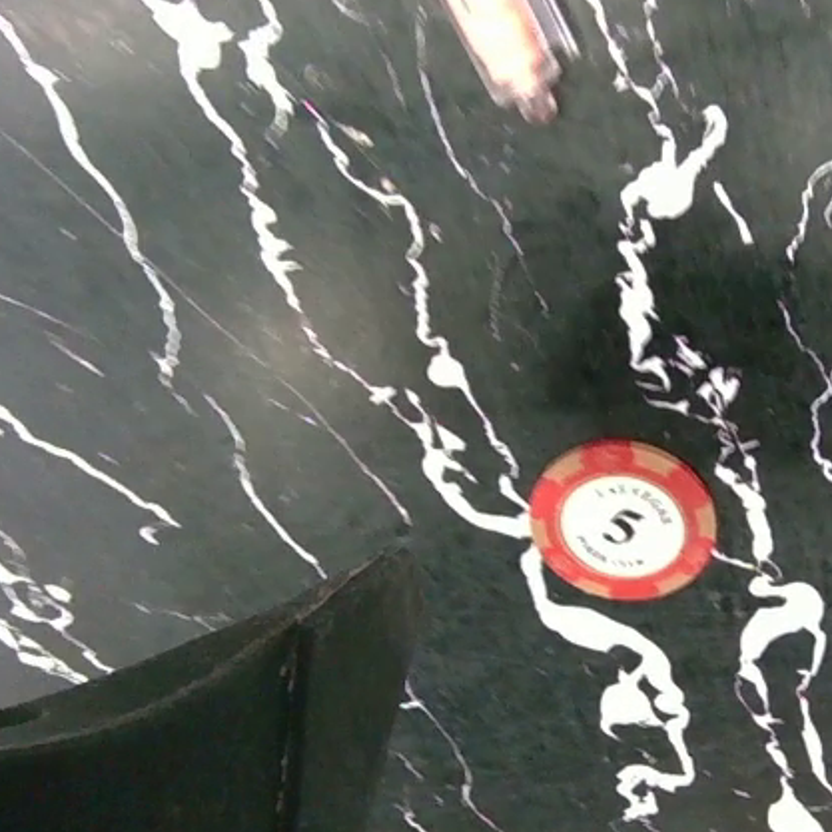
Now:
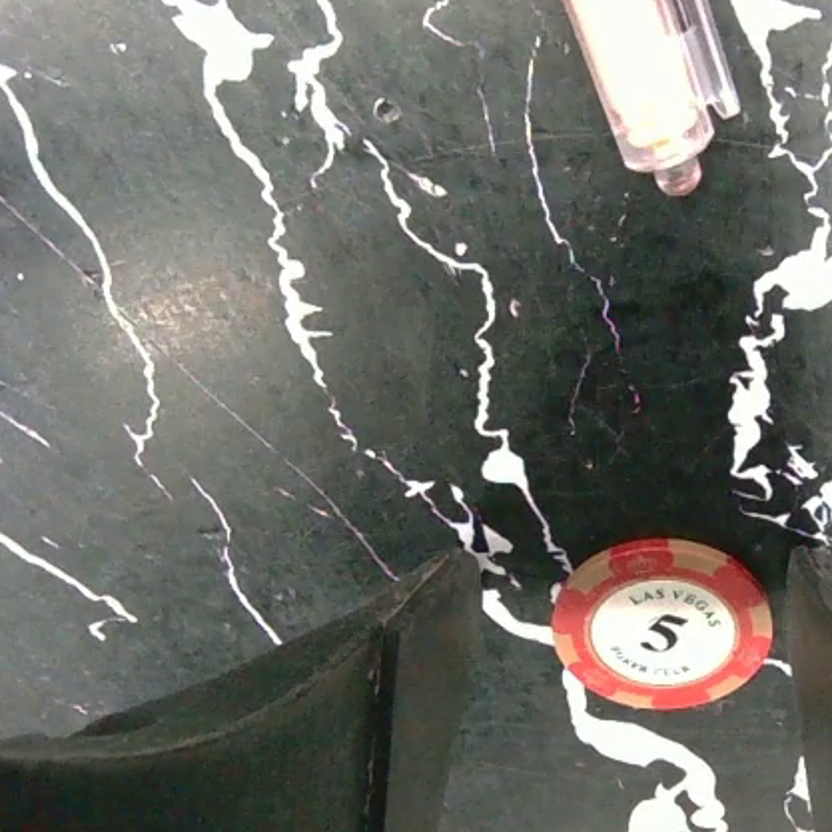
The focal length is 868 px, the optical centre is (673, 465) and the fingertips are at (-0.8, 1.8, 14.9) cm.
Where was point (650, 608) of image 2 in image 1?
[612, 502]
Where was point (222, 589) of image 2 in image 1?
[240, 493]
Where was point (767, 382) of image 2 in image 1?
[647, 281]
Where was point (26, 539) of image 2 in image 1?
[90, 456]
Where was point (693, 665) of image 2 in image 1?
[647, 559]
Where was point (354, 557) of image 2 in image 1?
[338, 459]
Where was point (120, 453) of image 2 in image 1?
[152, 378]
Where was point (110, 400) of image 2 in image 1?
[141, 332]
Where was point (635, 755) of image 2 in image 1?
[596, 640]
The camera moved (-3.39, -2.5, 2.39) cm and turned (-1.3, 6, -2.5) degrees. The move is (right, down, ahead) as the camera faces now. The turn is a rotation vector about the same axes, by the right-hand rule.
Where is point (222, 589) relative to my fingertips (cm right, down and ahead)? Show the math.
Same point in image 1: (240, 493)
Lens distortion: small
Without the rotation = (240, 493) rotated by (1.3, -6, 2.5) degrees = (119, 452)
Shift in y = 452 - 589 = -137 px
Pixels from centre = 452 - 465 = -13 px
Depth = (focal length * move down - pixels from centre * move ahead) / shift = (868 * (-2.5) - (-13) * 2.39) / (-137) = (-2170 - (-31.07)) / (-137) = -2138.93 / (-137) = 15.6 cm
Right of the camera = (x - centre x) * depth / focal length = (222 - 673) * 15.6 / 868 = -8.1 cm
Down from the camera = (y - centre y) * depth / focal length = (589 - 465) * 15.6 / 868 = 2.2 cm
From the fingertips = (right, down, depth) - fingertips = (-8.1, 2.2, 15.6) - (-0.8, 1.8, 14.9) = (-7.3, 0.4, 0.7) cm
If I closed now, would that point be between the fingertips? no
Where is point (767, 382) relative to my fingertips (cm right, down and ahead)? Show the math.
Same point in image 1: (647, 281)
Lens distortion: small
Without the rotation = (647, 281) rotated by (1.3, -6, 2.5) degrees = (564, 256)
Shift in x = 564 - 767 = -203 px
Pixels from centre = 564 - 673 = -109 px
Depth = (focal length * move right - pixels from centre * move ahead) / shift = (868 * (-3.39) - (-109) * 2.39) / (-203) = (-2942.52 - (-260.51)) / (-203) = -2682.01 / (-203) = 13.2 cm
Right of the camera = (x - centre x) * depth / focal length = (767 - 673) * 13.2 / 868 = 1.4 cm
Down from the camera = (y - centre y) * depth / focal length = (382 - 465) * 13.2 / 868 = -1.3 cm
From the fingertips = (right, down, depth) - fingertips = (1.4, -1.3, 13.2) - (-0.8, 1.8, 14.9) = (2.2, -3.1, -1.7) cm
If I closed now, would that point be between the fingertips? no
